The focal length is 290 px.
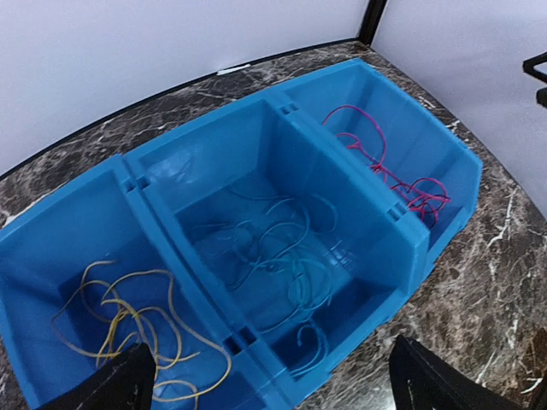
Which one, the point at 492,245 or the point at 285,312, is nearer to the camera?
the point at 285,312

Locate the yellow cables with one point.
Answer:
[129, 320]

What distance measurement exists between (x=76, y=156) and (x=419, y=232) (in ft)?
1.39

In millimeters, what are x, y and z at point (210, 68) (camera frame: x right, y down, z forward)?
(-99, -246, 479)

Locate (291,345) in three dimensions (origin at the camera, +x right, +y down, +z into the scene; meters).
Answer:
(0.025, 0.134, 0.260)

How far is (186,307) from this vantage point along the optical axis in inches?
10.29

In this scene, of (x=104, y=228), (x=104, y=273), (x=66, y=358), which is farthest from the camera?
(x=104, y=273)

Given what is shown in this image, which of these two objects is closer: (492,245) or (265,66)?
(492,245)

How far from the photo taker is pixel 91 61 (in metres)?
0.33

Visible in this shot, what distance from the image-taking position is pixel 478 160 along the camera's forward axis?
0.865 feet

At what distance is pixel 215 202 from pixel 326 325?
0.18 meters

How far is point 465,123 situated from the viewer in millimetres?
533

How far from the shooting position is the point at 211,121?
0.816 ft

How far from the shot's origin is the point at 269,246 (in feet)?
1.02

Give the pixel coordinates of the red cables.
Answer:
[379,166]

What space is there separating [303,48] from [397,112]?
340 millimetres

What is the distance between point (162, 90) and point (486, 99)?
2.078ft

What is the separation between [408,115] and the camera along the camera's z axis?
311mm

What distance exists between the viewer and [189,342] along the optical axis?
0.25m
